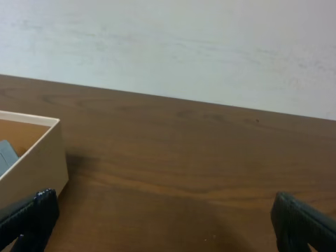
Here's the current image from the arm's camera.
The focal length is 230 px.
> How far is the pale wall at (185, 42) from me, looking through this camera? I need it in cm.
53.8 cm
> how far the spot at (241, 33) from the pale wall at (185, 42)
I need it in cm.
12.9 cm
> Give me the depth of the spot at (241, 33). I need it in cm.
52.4 cm
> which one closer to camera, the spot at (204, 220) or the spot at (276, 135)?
the spot at (204, 220)
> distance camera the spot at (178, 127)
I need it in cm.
48.9 cm
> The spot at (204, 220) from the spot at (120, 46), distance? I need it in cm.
44.3 cm
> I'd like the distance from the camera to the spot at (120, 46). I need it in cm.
55.4 cm
